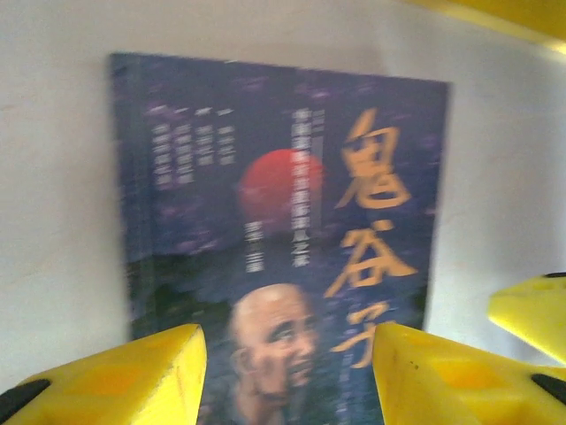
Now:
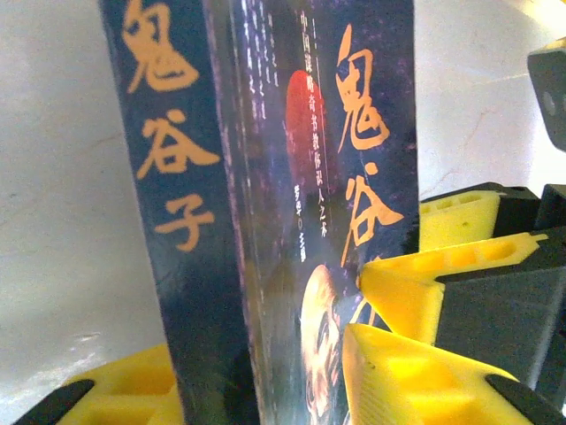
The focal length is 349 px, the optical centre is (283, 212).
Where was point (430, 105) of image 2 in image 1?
hidden
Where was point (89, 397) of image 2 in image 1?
on the gripper
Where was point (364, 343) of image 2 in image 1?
on the gripper
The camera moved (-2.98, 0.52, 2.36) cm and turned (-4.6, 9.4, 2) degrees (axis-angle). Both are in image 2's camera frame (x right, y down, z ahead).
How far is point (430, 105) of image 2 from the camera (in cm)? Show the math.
Match in image 1: hidden, so can't triangulate
Estimated depth ~ 19.4 cm
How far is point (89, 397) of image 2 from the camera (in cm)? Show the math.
Match in image 1: it moves with the camera, so can't triangulate
Estimated depth ~ 5.9 cm
